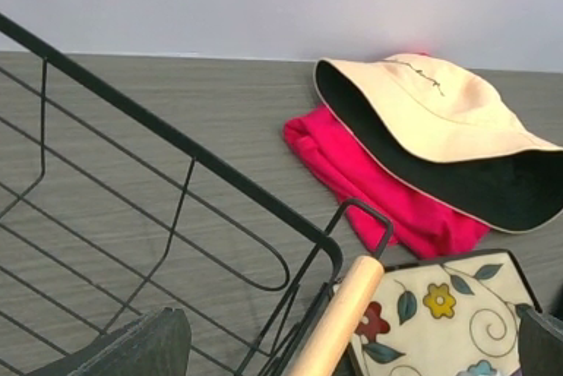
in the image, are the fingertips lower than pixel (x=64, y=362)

no

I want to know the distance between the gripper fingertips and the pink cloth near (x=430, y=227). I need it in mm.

439

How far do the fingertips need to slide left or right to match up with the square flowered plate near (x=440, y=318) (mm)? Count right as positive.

72

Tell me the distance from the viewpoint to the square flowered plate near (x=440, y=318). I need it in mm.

514

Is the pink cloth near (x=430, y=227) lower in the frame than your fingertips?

no

